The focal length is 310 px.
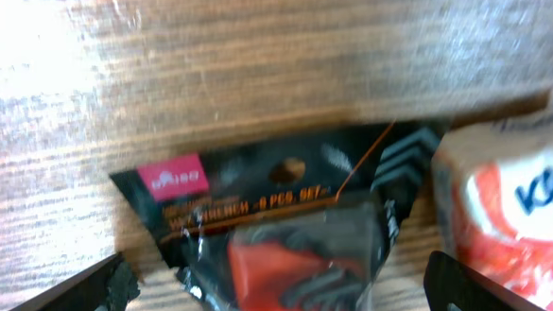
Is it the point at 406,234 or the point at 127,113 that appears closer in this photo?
the point at 127,113

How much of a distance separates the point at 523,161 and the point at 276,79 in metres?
0.063

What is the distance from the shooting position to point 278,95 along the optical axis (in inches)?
3.34

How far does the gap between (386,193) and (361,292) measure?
0.031m

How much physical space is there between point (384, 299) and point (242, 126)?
0.088 metres

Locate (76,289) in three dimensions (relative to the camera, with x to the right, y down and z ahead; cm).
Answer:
(-4.7, 3.2, 7.1)

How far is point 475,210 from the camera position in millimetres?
74

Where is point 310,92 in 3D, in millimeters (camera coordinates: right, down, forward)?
(9, -18, 86)

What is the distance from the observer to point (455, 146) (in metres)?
0.083

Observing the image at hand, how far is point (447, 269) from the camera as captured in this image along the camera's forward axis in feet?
0.270

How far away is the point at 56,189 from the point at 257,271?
0.061 m

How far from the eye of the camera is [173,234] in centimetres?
9.0

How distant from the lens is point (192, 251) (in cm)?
9.1

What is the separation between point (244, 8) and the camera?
0.077m

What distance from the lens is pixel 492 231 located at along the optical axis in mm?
75

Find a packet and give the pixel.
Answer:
(278, 285)

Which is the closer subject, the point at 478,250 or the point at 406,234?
the point at 478,250

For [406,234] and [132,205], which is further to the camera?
[406,234]
